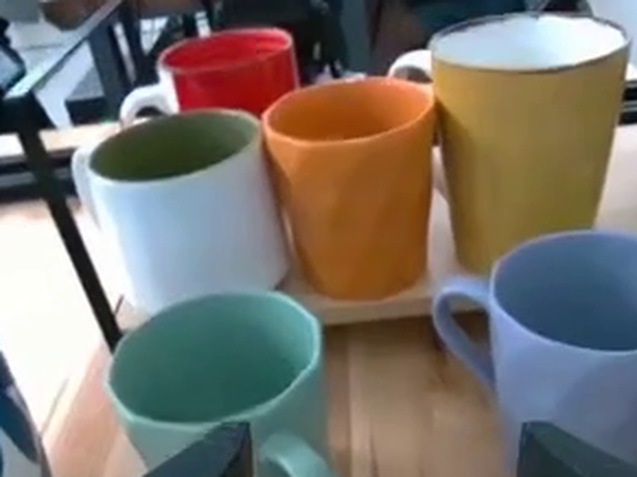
How broad is the orange mug at column 338, row 198? -> The width across the orange mug at column 338, row 198 works out to 0.078 metres.
Which object has the greater depth, the white handle at column 147, row 97 or the orange mug at column 338, row 198? -> Of the white handle at column 147, row 97 and the orange mug at column 338, row 198, the more remote from the camera is the white handle.
What's the real length of the orange mug at column 338, row 198, longest dimension? -> Taking its longest dimension, the orange mug at column 338, row 198 measures about 0.122 metres.
Estimate how far the red mug at column 226, row 71 lies from the orange mug at column 338, row 198 in the physical scene. -> The estimated distance from the red mug at column 226, row 71 to the orange mug at column 338, row 198 is 0.152 metres.
Estimate the true distance between the green mug at column 217, row 362 and the white handle at column 147, row 97. -> Going straight from the green mug at column 217, row 362 to the white handle at column 147, row 97 covers 0.208 metres.
Give the depth of the red mug at column 226, row 71 relative to the camera. -> The z-distance from the camera to the red mug at column 226, row 71 is 0.443 metres.
How far back from the lens is the green mug at column 217, row 362? -> In camera coordinates, the green mug at column 217, row 362 has a depth of 0.331 metres.
